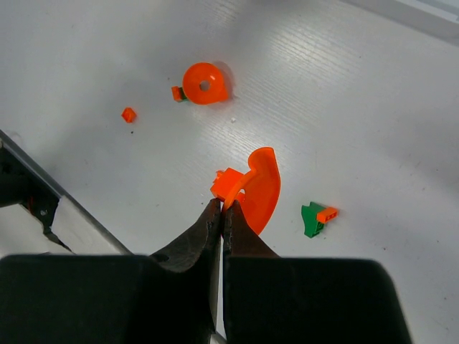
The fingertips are 7.0 inches off the table.
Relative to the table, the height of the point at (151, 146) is 0.0 inches.
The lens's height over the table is 11.9 inches.
